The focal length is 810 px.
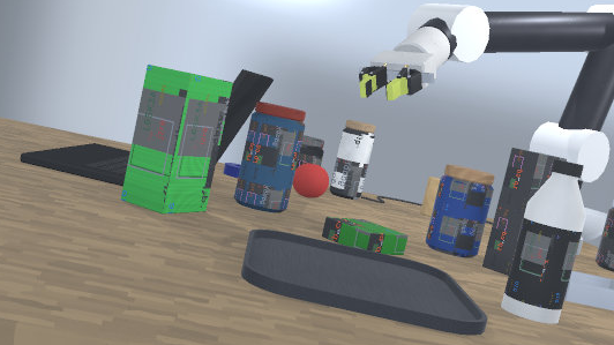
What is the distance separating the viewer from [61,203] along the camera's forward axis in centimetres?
88.0

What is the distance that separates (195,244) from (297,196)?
1.865 ft

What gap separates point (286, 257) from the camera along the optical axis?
2.804ft

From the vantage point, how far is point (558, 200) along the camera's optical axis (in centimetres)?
83.7

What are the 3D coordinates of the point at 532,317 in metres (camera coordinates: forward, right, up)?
(0.843, 0.229, -0.148)

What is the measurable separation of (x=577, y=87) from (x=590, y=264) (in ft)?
1.015

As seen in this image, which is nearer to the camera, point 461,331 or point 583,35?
point 461,331

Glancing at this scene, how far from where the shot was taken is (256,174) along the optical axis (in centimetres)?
114.1

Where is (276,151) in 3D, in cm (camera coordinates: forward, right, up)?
(113.6, -4.4, 2.9)

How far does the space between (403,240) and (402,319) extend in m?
0.338

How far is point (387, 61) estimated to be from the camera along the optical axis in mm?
1192

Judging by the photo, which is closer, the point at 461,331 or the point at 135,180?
the point at 461,331

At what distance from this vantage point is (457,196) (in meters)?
1.130

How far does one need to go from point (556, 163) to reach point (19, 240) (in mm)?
536

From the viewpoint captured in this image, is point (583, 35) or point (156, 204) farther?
point (583, 35)

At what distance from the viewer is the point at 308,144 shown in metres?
1.546

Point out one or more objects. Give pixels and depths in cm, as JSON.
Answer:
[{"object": "jar", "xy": [352, 159], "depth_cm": 151.3}, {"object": "tray", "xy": [359, 282], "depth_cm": 81.9}]

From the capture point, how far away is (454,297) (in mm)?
853
